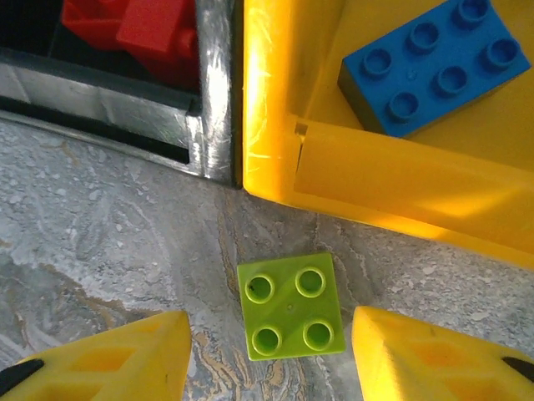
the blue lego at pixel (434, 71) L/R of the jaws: right
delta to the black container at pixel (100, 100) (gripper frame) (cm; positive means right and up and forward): (-5.0, 5.8, 3.0)
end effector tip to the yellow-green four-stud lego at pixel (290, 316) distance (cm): 1.1
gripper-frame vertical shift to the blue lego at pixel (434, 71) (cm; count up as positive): 6.5
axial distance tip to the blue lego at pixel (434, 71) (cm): 3.9
